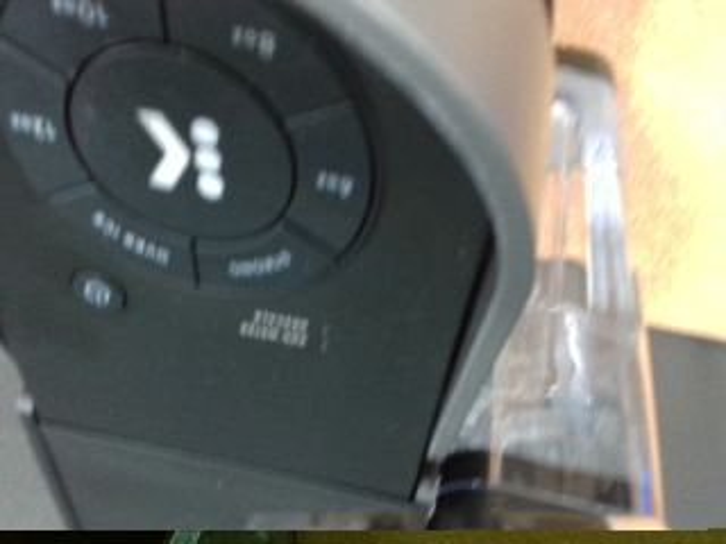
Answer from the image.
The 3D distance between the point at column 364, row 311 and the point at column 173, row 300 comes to 4.2 cm.
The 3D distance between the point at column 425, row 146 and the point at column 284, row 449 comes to 10.6 cm.
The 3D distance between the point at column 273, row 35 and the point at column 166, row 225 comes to 4.7 cm.
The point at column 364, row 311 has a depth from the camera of 14.1 cm.
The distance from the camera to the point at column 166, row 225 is 13.2 cm.
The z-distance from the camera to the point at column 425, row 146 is 11.1 cm.
